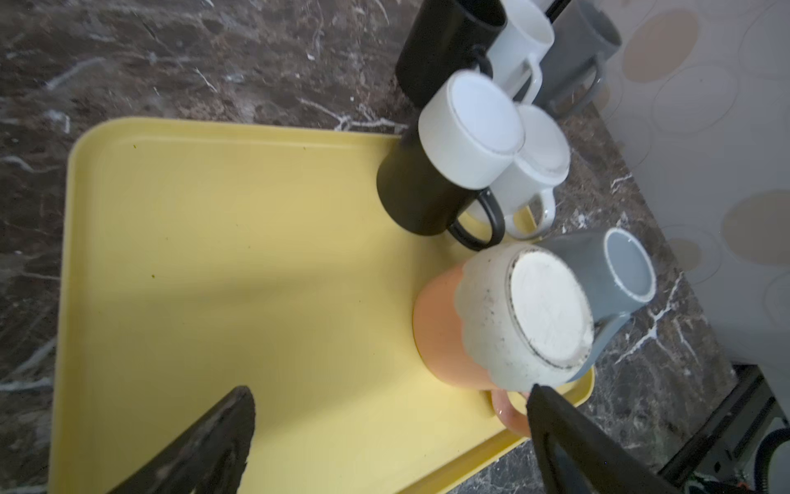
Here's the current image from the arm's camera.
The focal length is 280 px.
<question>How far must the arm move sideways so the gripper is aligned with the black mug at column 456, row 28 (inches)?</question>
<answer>right: 2.5</answer>
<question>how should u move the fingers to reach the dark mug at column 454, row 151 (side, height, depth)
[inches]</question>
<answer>right: 1.7, up: 2.3, forward: 5.0</answer>
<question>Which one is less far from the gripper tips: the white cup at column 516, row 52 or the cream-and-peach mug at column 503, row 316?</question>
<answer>cream-and-peach mug</answer>
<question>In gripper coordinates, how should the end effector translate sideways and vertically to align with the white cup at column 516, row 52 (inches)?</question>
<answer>right: 5.8, up: 5.2</answer>
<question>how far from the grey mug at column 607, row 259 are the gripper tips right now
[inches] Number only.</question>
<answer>7.1</answer>
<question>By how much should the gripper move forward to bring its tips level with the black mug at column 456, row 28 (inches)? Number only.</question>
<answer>9.8</answer>
